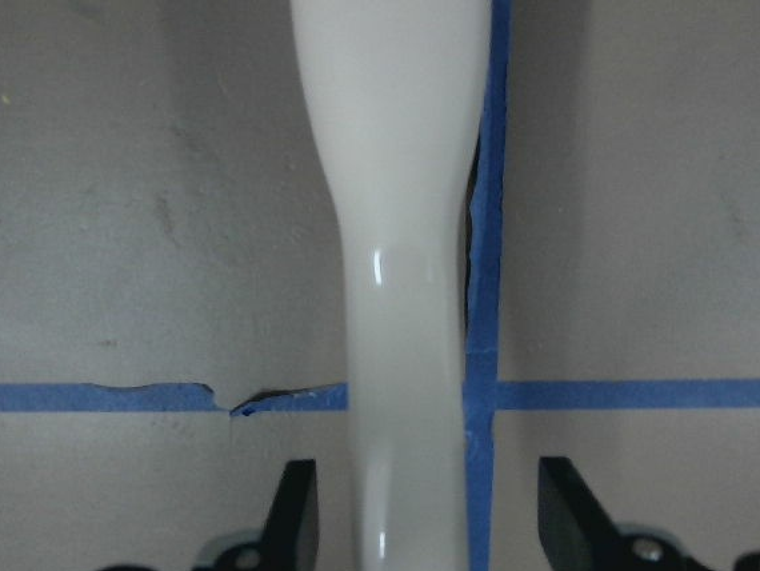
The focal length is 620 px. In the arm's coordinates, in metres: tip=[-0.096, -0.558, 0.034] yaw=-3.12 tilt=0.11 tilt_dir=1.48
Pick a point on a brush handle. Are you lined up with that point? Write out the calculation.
Brush handle: at (391, 19)
Where the gripper would land: (419, 424)
Gap right in the image ≈ -0.007 m
Gap up in the image ≈ 0.111 m
Image right, in the arm's axes = (cos(yaw), sin(yaw)) = (cos(-3.12), sin(-3.12)) = (-1.000, -0.022)
Image up, in the arm's axes = (-sin(yaw), cos(yaw)) = (0.022, -1.000)
Move = gap right × image right + gap up × image up = -0.007 × (-1.000, -0.022) + 0.111 × (0.022, -1.000) = (0.009, -0.111) m
Goal = tip + move = (-0.096, -0.558) + (0.009, -0.111) = (-0.087, -0.669) m
Length of the move = √(0.009² + (-0.111)²) = 0.111 m
Lined up (within 0.02 m)? 0.111 ≥ 0.02, so no
